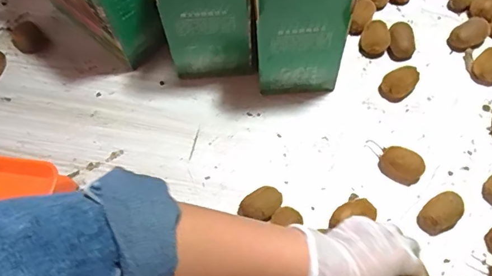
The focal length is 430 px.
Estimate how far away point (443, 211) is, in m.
0.549
